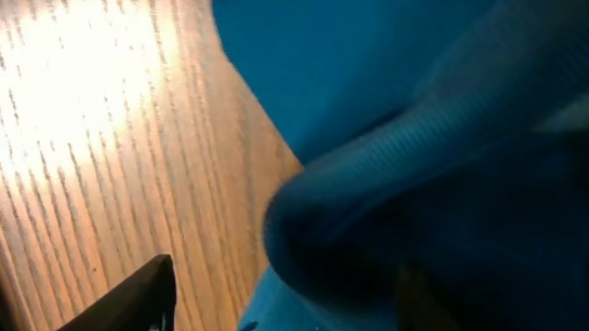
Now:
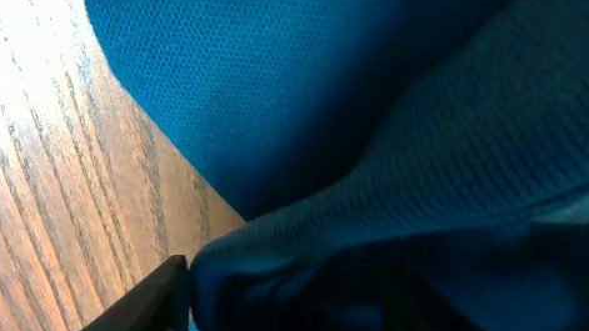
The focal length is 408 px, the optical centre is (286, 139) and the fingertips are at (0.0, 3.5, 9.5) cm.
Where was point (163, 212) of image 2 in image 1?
[251, 174]
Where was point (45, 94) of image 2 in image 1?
[178, 79]
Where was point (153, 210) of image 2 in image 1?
[244, 171]
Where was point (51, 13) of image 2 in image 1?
[187, 24]
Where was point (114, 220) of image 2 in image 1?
[216, 178]
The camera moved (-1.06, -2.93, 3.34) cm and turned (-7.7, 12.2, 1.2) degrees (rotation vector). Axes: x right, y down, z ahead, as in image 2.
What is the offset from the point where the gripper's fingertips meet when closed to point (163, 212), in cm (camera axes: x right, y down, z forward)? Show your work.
Same point in image 1: (251, 174)
Lens distortion: small
With the camera's turn undone = (251, 174) rotated by (7.7, -12.2, -1.2) degrees = (161, 121)
Parallax in y = 121 - 212 = -91 px
Pixels from centre = 121 - 139 = -18 px
Depth = (focal length * move down - pixels from centre * move ahead) / parallax = (408 * (-2.93) - (-18) * 3.34) / (-91) = (-1195.44 - (-60.12)) / (-91) = -1135.32 / (-91) = 12.5 cm
Right of the camera = (x - centre x) * depth / focal length = (163 - 286) * 12.5 / 408 = -3.8 cm
Down from the camera = (y - centre y) * depth / focal length = (212 - 139) * 12.5 / 408 = 2.2 cm
Offset = (right, down, depth) - fingertips = (-3.8, 2.2, 12.5) - (0.0, 3.5, 9.5) = (-3.8, -1.3, 3.0) cm
Is that point where the fingertips would close? no
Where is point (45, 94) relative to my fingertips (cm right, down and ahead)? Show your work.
Same point in image 1: (178, 79)
Lens distortion: small
With the camera's turn undone = (178, 79) rotated by (7.7, -12.2, -1.2) degrees = (71, 17)
Parallax in y = 17 - 94 = -77 px
Pixels from centre = 17 - 139 = -122 px
Depth = (focal length * move down - pixels from centre * move ahead) / parallax = (408 * (-2.93) - (-122) * 3.34) / (-77) = (-1195.44 - (-407.48)) / (-77) = -787.96 / (-77) = 10.2 cm
Right of the camera = (x - centre x) * depth / focal length = (45 - 286) * 10.2 / 408 = -6.0 cm
Down from the camera = (y - centre y) * depth / focal length = (94 - 139) * 10.2 / 408 = -1.1 cm
Offset = (right, down, depth) - fingertips = (-6.0, -1.1, 10.2) - (0.0, 3.5, 9.5) = (-6.0, -4.6, 0.7) cm
Is that point where the fingertips would close? no
